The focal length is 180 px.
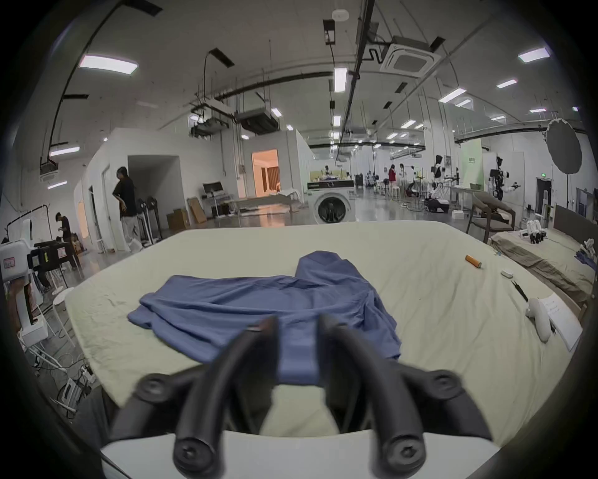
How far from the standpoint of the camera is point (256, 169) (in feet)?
23.13

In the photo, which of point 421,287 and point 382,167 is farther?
point 382,167

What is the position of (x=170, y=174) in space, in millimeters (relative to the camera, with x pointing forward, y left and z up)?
(4633, 4310, 2170)

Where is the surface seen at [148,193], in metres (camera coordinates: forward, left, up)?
(4.898, 5.630, 1.732)

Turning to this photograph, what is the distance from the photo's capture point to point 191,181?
16.648ft

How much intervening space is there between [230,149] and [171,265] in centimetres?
693.4

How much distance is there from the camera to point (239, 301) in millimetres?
415

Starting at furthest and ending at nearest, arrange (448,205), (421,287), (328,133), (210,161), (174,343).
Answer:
(328,133) → (210,161) → (448,205) → (421,287) → (174,343)

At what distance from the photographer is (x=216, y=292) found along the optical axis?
454 millimetres

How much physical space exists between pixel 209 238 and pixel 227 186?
6.36 meters

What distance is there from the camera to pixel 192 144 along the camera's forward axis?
192.77 inches

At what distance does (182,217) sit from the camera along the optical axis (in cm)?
478.8

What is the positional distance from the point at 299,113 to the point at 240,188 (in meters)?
4.94

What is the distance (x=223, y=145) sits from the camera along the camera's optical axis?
19.865 ft

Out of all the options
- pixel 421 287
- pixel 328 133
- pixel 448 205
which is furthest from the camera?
pixel 328 133

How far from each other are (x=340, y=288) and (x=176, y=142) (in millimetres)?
6435

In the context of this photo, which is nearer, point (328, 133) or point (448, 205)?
point (448, 205)

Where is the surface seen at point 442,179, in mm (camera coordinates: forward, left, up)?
(3486, -3768, 1597)

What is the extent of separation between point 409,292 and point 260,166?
7.68 meters

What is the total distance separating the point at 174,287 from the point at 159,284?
0.307ft

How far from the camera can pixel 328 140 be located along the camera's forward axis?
786.8 cm

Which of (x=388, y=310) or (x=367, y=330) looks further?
(x=388, y=310)

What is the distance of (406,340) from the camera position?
0.25 metres
